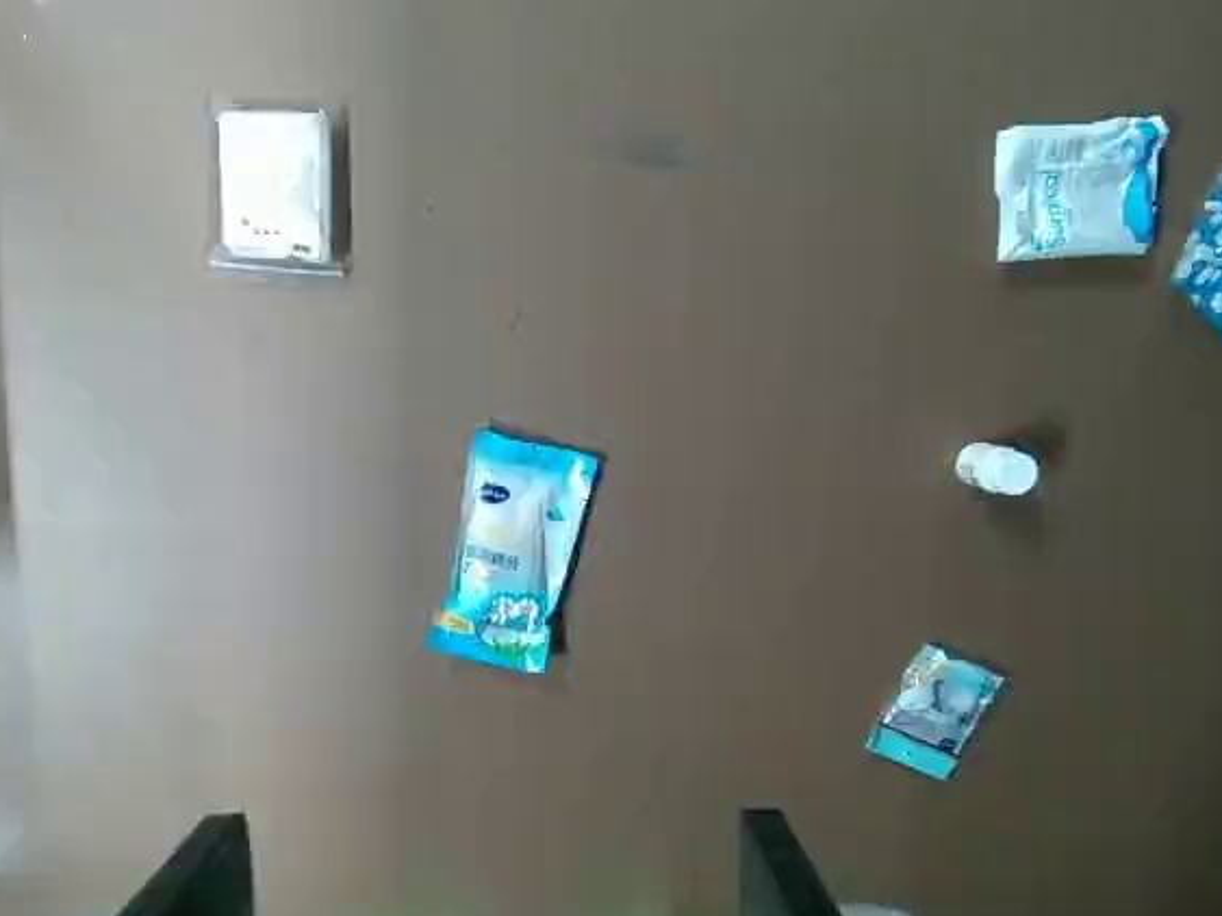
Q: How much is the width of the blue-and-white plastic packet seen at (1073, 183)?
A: Roughly 0.106 meters.
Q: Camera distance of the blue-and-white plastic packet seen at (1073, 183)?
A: Roughly 0.583 meters.
